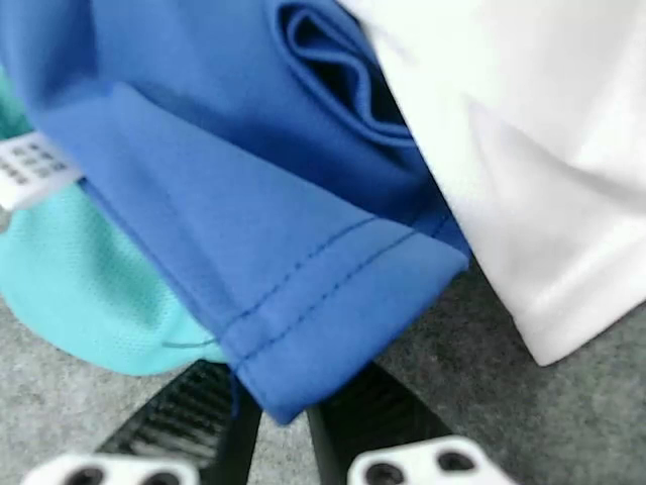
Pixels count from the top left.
Point [437, 366] — depth? -> It's 5.0 inches away.
Is the separation between point [518, 445] and the camera under 2.9 inches? Answer yes or no. -> No
What is the true 3D distance from point [518, 445] to point [479, 321]? -> About 1.3 inches.
Compute the depth of point [593, 371] in camera coordinates. -> 4.7 inches.
Camera distance of point [524, 352]? -> Around 4.9 inches.
I want to know how far point [479, 321] is from the camera. -> I'd estimate 4.9 inches.
